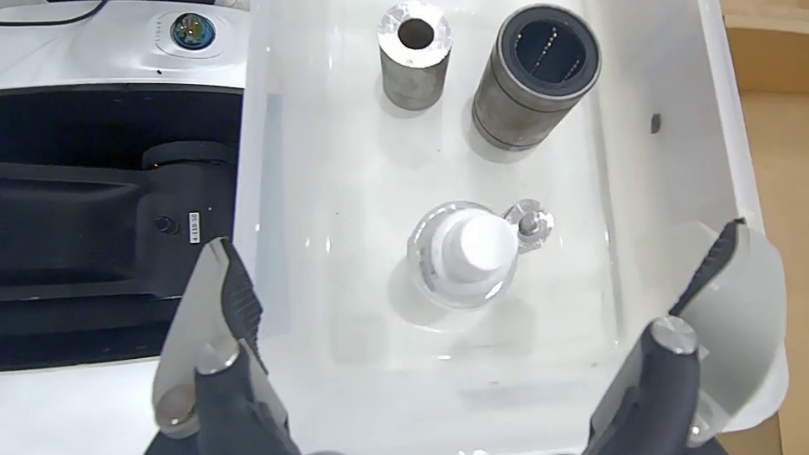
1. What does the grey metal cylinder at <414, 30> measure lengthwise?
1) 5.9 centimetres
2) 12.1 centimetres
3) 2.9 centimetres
1
